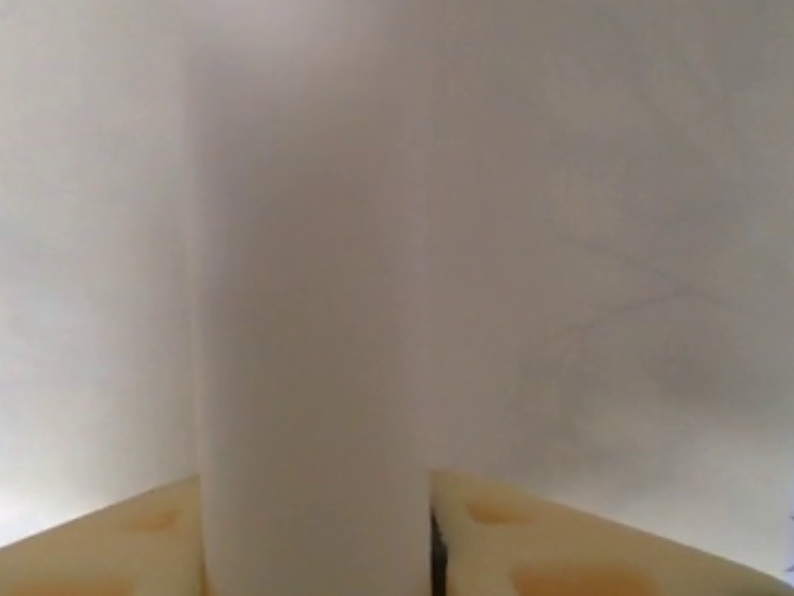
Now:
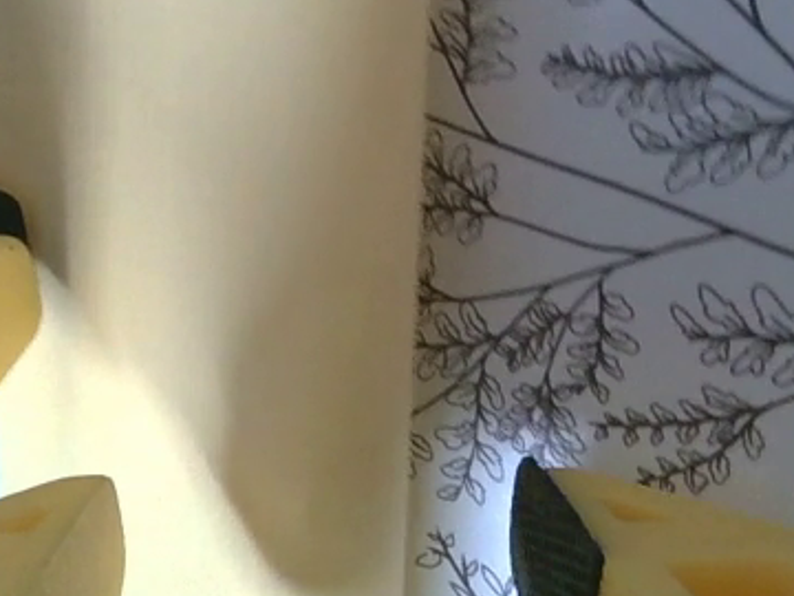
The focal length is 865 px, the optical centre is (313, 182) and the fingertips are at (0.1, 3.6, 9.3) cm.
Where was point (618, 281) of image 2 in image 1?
[597, 334]
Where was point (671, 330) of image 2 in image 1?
[638, 371]
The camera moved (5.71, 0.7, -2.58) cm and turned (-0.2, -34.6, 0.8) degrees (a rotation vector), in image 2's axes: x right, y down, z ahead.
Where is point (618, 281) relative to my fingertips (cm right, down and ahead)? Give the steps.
Match in image 1: (597, 334)
Lens distortion: small
Without the rotation = (597, 334) rotated by (0.2, 34.6, -0.8) degrees = (1455, 405)
Parallax in x = 1455 - 618 = 837 px
Pixels from centre = 1455 - 313 = 1142 px
Depth = (focal length * move right - pixels from centre * move ahead) / parallax = (865 * 5.71 - 1142 * (-2.58)) / 837 = (4939.15 - (-2946.36)) / 837 = 7885.51 / 837 = 9.4 cm
Right of the camera = (x - centre x) * depth / focal length = (618 - 313) * 9.4 / 865 = 3.3 cm
Down from the camera = (y - centre y) * depth / focal length = (281 - 182) * 9.4 / 865 = 1.1 cm
From the fingertips = (right, down, depth) - fingertips = (3.3, 1.1, 9.4) - (0.1, 3.6, 9.3) = (3.2, -2.5, 0.1) cm
Would closing now pinch that exact spot? no
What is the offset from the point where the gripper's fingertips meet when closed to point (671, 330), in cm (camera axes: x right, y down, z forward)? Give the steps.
Match in image 1: (638, 371)
Lens distortion: small
Without the rotation = (638, 371) rotated by (0.2, 34.6, -0.8) degrees = (1562, 475)
Parallax in x = 1562 - 671 = 891 px
Pixels from centre = 1562 - 313 = 1249 px
Depth = (focal length * move right - pixels from centre * move ahead) / parallax = (865 * 5.71 - 1249 * (-2.58)) / 891 = (4939.15 - (-3222.42)) / 891 = 8161.57 / 891 = 9.2 cm
Right of the camera = (x - centre x) * depth / focal length = (671 - 313) * 9.2 / 865 = 3.8 cm
Down from the camera = (y - centre y) * depth / focal length = (330 - 182) * 9.2 / 865 = 1.6 cm
From the fingertips = (right, down, depth) - fingertips = (3.8, 1.6, 9.2) - (0.1, 3.6, 9.3) = (3.7, -2.0, -0.1) cm
Would closing now pinch that exact spot? no
